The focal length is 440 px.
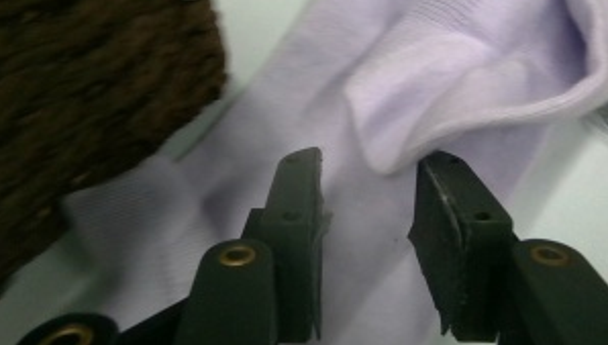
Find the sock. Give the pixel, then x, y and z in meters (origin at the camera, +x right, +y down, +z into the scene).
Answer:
(464,66), at (0.037, -0.025, 0.100)

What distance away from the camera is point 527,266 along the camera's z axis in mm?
65

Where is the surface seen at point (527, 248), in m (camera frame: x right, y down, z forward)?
(0.035, 0.012, 0.068)

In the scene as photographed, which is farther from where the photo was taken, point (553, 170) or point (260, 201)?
point (553, 170)

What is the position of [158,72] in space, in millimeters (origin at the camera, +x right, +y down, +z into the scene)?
(-34, -24, 105)

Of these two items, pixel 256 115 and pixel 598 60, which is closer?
pixel 598 60

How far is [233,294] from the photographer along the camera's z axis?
0.061 metres

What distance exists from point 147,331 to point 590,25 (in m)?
0.109

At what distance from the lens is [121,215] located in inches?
3.73

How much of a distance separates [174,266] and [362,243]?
0.133ft

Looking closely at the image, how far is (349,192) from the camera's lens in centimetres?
10.1

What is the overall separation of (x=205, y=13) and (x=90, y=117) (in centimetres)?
3.5

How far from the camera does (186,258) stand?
96 millimetres

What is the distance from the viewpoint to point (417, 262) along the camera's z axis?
97 mm

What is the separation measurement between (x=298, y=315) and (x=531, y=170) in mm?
83

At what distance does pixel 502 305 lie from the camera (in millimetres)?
72

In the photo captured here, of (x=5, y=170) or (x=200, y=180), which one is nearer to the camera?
(x=5, y=170)

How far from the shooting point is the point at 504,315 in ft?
0.234
